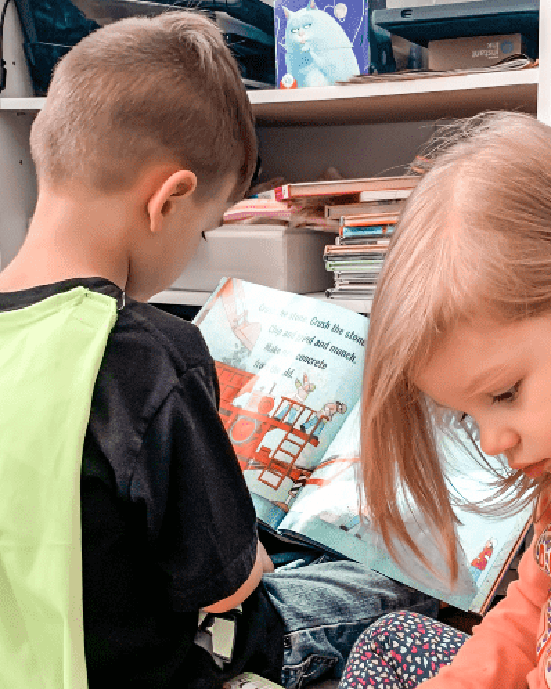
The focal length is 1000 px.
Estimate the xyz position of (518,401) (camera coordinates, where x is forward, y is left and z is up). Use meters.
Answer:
(0.61, -0.15, -0.04)

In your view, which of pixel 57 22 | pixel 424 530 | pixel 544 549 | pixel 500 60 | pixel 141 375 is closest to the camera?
pixel 544 549

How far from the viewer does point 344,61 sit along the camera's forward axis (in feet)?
5.06

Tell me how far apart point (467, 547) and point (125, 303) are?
1.76 ft

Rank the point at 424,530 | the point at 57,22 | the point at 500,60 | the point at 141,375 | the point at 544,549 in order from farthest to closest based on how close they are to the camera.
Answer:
the point at 57,22 > the point at 500,60 > the point at 424,530 > the point at 141,375 > the point at 544,549

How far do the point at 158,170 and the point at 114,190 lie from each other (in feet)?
0.16

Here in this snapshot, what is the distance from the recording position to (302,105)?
159 centimetres

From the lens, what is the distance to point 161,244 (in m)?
0.99

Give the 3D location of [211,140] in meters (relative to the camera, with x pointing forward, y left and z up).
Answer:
(1.02, 0.06, 0.20)

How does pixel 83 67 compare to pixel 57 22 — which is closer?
pixel 83 67

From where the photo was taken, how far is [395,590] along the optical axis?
119 cm

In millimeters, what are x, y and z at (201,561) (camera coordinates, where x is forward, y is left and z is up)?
(863, 64, -188)

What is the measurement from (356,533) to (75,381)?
50cm

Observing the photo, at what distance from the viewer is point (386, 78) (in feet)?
4.78

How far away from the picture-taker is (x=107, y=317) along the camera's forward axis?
85 centimetres

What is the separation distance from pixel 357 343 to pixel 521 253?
766mm

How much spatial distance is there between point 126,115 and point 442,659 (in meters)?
0.58

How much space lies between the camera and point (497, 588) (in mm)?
1318

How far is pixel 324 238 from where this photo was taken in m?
1.68

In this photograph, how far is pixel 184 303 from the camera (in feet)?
5.66

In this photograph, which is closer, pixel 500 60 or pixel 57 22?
pixel 500 60

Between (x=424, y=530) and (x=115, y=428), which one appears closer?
(x=115, y=428)

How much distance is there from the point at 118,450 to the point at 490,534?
529 mm
